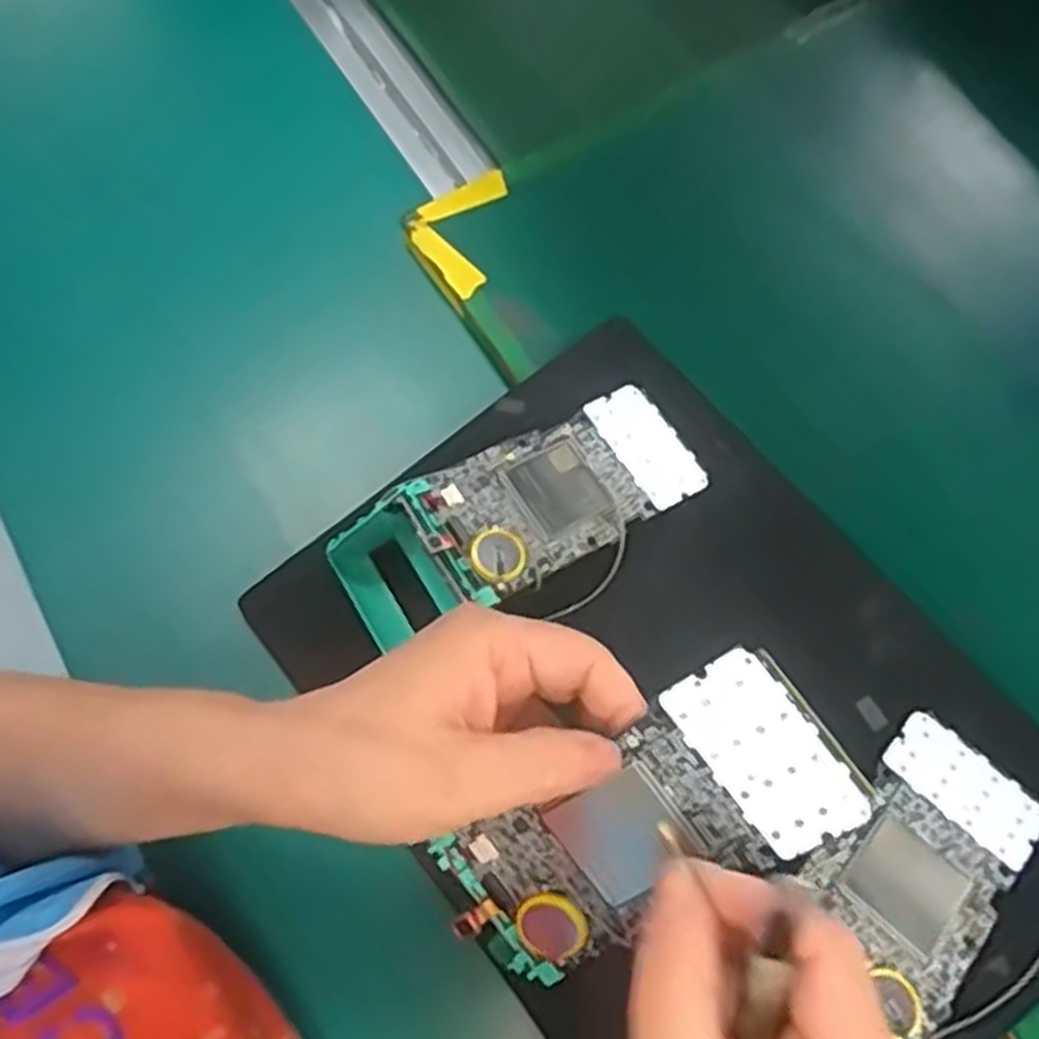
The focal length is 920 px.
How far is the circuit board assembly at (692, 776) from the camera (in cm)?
30.1
